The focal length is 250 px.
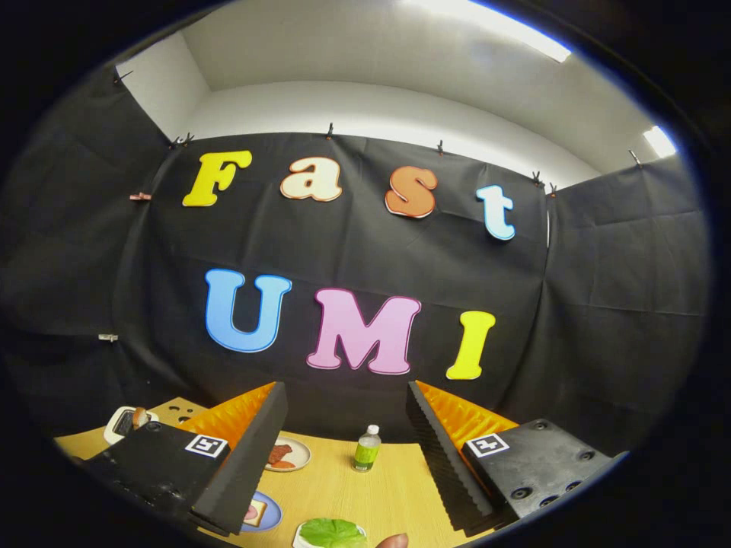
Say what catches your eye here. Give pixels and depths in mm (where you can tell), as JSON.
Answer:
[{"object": "green label", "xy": [364, 453], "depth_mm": 493}, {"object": "blue plate", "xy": [272, 514]}, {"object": "white tray", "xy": [299, 543]}, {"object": "person", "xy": [393, 541]}, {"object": "white toaster", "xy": [124, 423]}, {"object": "leafy greens", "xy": [332, 533]}]

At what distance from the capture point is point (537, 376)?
2.631 feet

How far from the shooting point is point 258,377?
0.750 metres

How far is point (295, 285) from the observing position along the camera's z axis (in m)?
0.819

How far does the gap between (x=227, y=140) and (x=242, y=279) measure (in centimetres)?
89.6

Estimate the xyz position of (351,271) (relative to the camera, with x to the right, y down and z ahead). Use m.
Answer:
(-0.048, -0.011, 0.850)

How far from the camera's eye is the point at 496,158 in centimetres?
117.3

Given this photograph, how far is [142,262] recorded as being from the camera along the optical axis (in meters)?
0.784

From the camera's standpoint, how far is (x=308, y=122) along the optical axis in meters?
1.135

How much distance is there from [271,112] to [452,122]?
3.673ft

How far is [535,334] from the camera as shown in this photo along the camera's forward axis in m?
0.848

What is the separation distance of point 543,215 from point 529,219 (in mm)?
126

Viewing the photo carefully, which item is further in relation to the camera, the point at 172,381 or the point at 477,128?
the point at 477,128

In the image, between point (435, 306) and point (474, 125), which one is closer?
point (435, 306)

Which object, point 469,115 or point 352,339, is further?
point 469,115

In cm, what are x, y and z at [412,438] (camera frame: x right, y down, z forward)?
(19.3, 72.0, 75.2)

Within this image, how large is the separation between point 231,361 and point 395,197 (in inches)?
37.47

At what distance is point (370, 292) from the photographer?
83.8 cm
